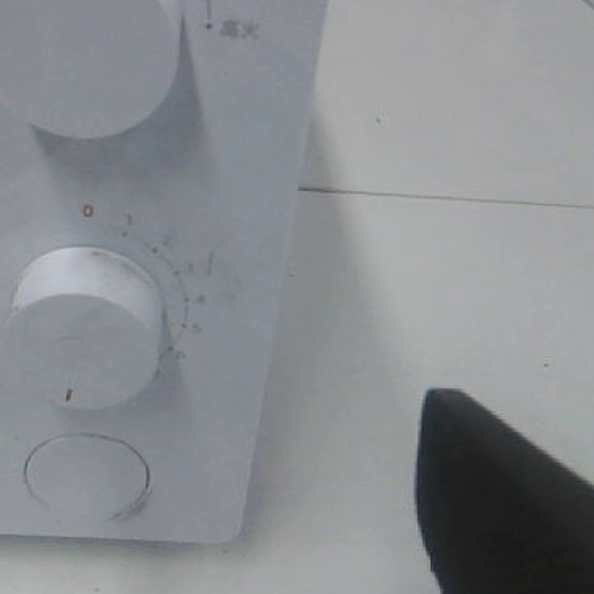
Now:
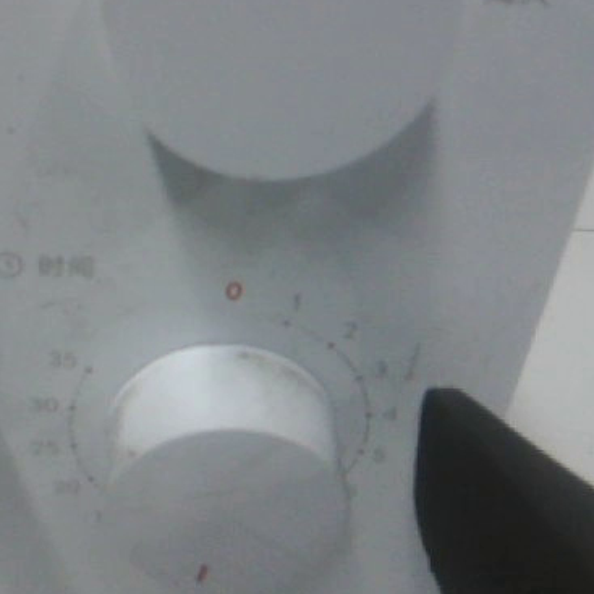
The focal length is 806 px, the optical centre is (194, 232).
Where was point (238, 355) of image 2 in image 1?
[92, 253]
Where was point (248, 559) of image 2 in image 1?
[96, 385]
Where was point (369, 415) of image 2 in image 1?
[185, 299]
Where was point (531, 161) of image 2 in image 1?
[266, 132]
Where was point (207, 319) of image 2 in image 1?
[72, 229]
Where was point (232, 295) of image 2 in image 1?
[87, 213]
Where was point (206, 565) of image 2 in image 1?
[71, 389]
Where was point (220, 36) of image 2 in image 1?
[46, 53]
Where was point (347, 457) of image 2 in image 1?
[173, 328]
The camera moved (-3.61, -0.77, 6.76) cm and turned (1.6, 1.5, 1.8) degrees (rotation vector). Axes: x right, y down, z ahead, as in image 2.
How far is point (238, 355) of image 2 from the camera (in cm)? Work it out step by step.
In image 1: (92, 253)
Lens distortion: small
With the camera's turn undone = (92, 253) rotated by (-1.6, -1.5, -1.8) degrees = (71, 279)
Disparity in x = 71 − 238 = -167 px
Pixels from centre = 71 − 194 = -123 px
Depth = (focal length × move right − pixels from centre × move ahead) / disparity = (806 × (-3.61) − (-123) × 6.76) / (-167) = (-2909.66 − (-831.48)) / (-167) = -2078.18 / (-167) = 12.4 cm
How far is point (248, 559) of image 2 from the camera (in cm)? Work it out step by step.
In image 1: (96, 385)
Lens distortion: small
With the camera's turn undone = (96, 385) rotated by (-1.6, -1.5, -1.8) degrees = (79, 412)
Disparity in x = 79 − 248 = -169 px
Pixels from centre = 79 − 194 = -115 px
Depth = (focal length × move right − pixels from centre × move ahead) / disparity = (806 × (-3.61) − (-115) × 6.76) / (-169) = (-2909.66 − (-777.4)) / (-169) = -2132.26 / (-169) = 12.6 cm
